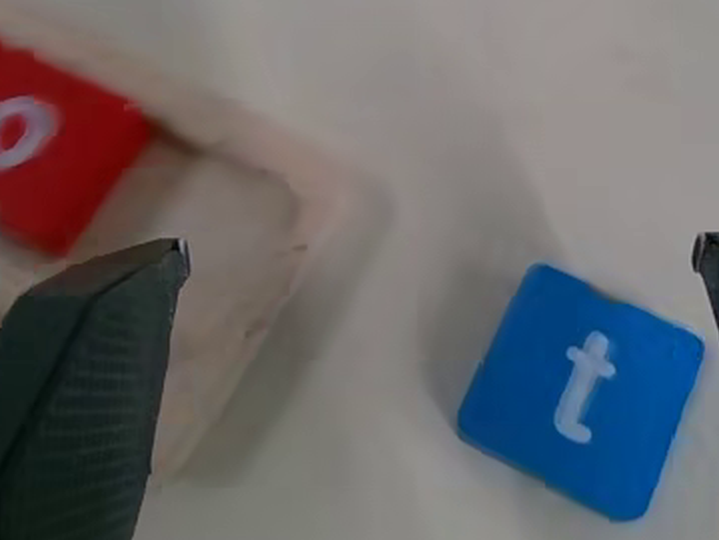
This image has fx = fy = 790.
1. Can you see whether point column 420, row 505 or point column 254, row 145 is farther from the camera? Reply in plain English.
The more distant is point column 254, row 145.
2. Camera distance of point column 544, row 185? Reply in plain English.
Around 14.9 cm.
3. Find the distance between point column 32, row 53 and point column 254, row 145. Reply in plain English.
Somewhere around 4.8 cm.
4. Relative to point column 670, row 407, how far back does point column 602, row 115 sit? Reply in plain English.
Around 2.8 cm deeper.
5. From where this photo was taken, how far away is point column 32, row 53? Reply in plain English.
Depth: 15.7 cm.
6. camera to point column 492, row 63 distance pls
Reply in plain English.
16.0 cm from the camera.
